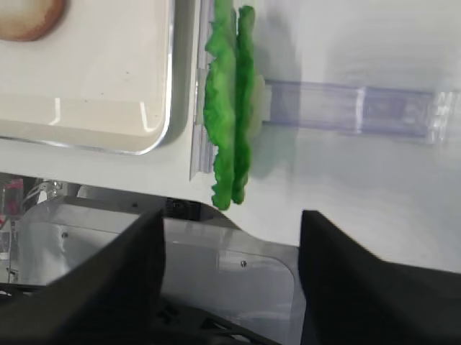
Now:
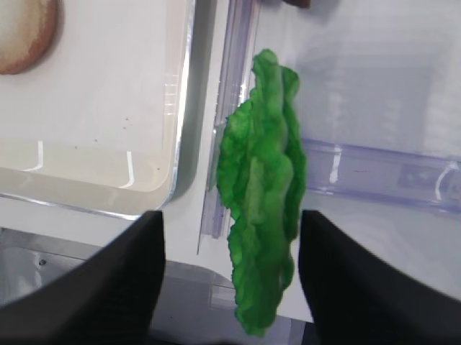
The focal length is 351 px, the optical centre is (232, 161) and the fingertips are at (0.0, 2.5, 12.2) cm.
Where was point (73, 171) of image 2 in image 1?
[85, 122]
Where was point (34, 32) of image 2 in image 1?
[49, 0]
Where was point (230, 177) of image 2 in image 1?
[213, 115]
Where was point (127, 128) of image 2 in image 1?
[128, 80]
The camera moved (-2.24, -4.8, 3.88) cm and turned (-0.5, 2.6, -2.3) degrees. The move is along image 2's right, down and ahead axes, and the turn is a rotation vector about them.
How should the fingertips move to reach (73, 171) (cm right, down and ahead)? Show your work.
Same point in image 1: (85, 122)
Lens distortion: small
Corrected for the turn = (85, 122) rotated by (0.5, -2.6, 2.3) degrees = (68, 112)
Parallax in y = 112 - 171 = -59 px
Pixels from centre = 112 - 161 = -49 px
Depth = (focal length × move down - pixels from centre × move ahead) / parallax = (351 × (-4.8) - (-49) × 3.88) / (-59) = (-1684.8 - (-190.12)) / (-59) = -1494.68 / (-59) = 25.3 cm
Right of the camera = (x - centre x) × depth / focal length = (73 - 232) × 25.3 / 351 = -11.5 cm
Down from the camera = (y - centre y) × depth / focal length = (171 - 161) × 25.3 / 351 = 0.7 cm
Offset = (right, down, depth) - fingertips = (-11.5, 0.7, 25.3) - (0.0, 2.5, 12.2) = (-11.5, -1.8, 13.1) cm
Between the fingers? no
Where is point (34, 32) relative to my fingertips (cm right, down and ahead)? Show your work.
Same point in image 1: (49, 0)
Lens distortion: small
Corrected for the turn = (49, 0) rotated by (0.5, -2.6, 2.3) degrees = (34, -16)
Parallax in y = -16 - 32 = -48 px
Pixels from centre = -16 - 161 = -177 px
Depth = (focal length × move down - pixels from centre × move ahead) / parallax = (351 × (-4.8) - (-177) × 3.88) / (-48) = (-1684.8 - (-686.76)) / (-48) = -998.04 / (-48) = 20.8 cm
Right of the camera ≈ -11.6 cm
Down from the camera ≈ -7.5 cm
Offset = (right, down, depth) - fingertips = (-11.6, -7.5, 20.8) - (0.0, 2.5, 12.2) = (-11.6, -10.0, 8.6) cm
Between the fingers? no
